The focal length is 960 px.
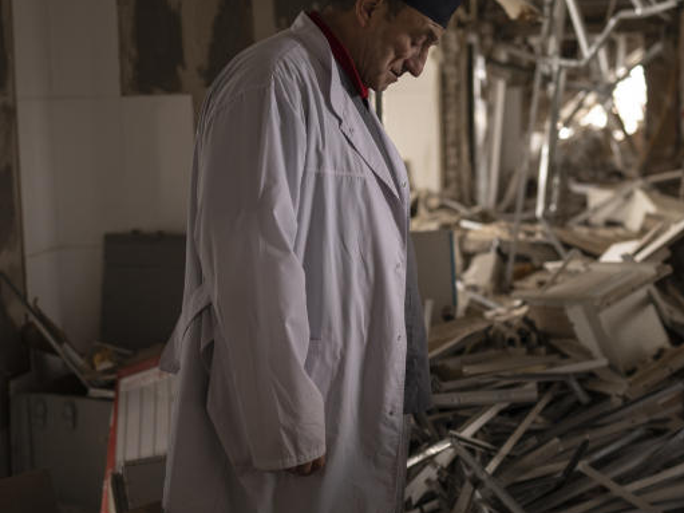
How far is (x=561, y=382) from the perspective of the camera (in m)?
3.55

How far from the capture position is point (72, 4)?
420 cm

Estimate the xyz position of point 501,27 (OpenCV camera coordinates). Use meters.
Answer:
(2.22, -3.19, 13.18)

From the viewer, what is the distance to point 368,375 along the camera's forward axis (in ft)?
6.01

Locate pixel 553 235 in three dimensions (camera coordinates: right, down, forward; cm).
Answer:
(150, -15, 673)

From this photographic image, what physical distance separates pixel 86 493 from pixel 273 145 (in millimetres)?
2636

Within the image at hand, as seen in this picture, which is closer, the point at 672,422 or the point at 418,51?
the point at 418,51

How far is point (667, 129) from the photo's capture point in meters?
11.8

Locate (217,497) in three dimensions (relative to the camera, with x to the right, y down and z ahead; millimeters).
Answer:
(-226, 442, 1824)

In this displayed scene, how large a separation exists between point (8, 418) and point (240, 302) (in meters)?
2.74

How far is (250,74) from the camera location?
1705mm

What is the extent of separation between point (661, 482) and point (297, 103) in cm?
207

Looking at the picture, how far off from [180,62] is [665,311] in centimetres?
232

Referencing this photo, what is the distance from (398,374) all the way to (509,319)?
7.95 feet

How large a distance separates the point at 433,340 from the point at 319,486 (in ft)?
7.15

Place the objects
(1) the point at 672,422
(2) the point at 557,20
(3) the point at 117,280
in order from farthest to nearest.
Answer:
(2) the point at 557,20
(3) the point at 117,280
(1) the point at 672,422

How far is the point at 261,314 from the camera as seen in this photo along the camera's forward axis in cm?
162

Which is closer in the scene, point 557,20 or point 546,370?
point 546,370

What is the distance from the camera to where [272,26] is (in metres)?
4.06

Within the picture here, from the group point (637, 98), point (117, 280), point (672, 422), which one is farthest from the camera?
point (637, 98)

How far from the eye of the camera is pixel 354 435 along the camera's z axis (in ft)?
5.98

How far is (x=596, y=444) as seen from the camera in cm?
329

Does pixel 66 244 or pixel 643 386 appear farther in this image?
pixel 66 244
